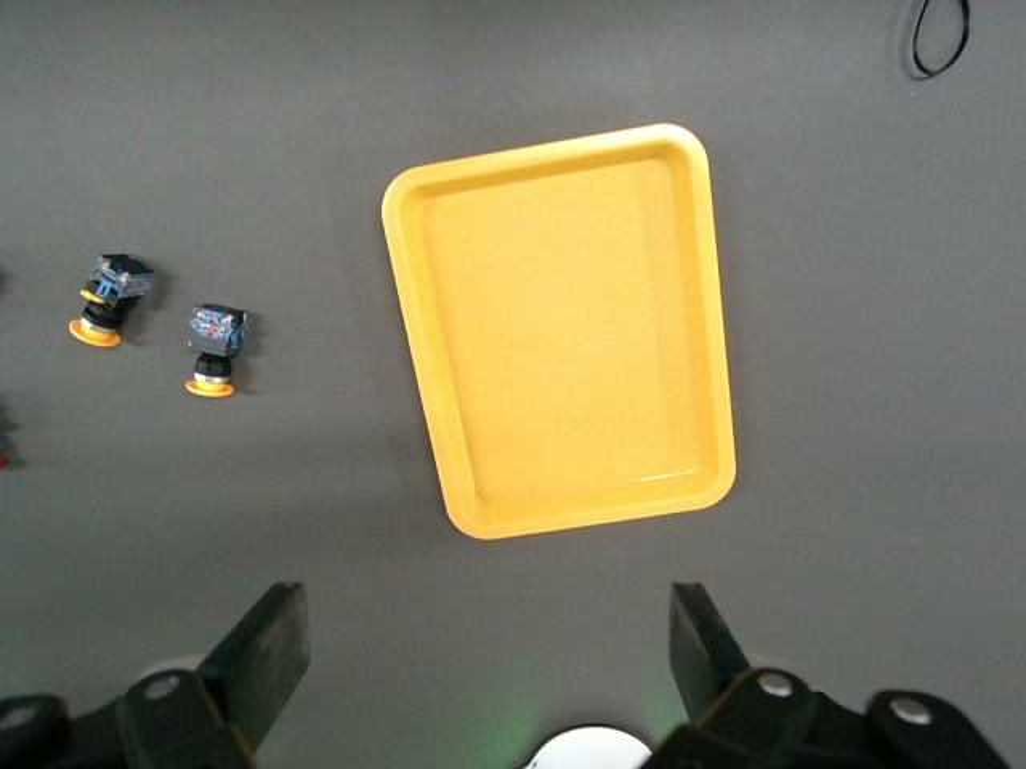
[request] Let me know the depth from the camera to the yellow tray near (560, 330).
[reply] 55.2cm.
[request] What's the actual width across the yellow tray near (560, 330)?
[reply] 26.5cm.
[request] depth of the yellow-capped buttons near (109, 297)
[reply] 52.7cm.
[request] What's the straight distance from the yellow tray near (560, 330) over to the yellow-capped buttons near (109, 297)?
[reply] 38.9cm.
